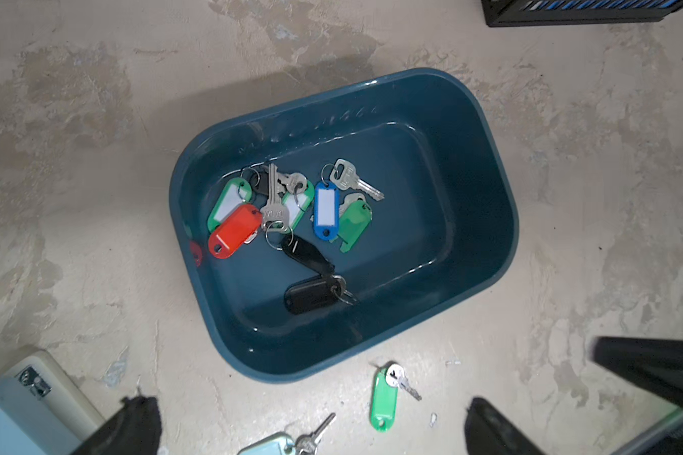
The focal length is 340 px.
Along where the gripper points, the separation between its tips and the green tag at [238, 191] is 191 millimeters.
The lateral move that lines the hand up with the green tag at [238, 191] is 60 millimeters to the left.
